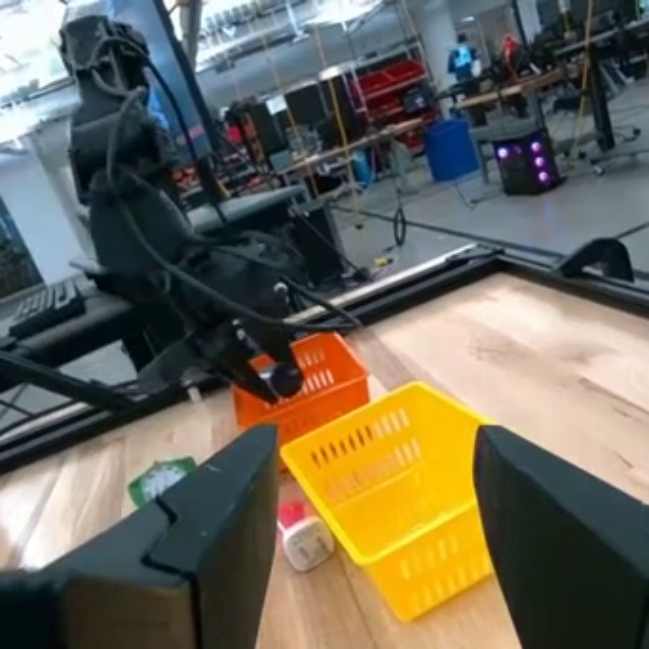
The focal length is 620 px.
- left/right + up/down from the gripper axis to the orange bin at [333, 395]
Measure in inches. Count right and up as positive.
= -0.1, -6.0
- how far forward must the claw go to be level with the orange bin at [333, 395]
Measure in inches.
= 13.8
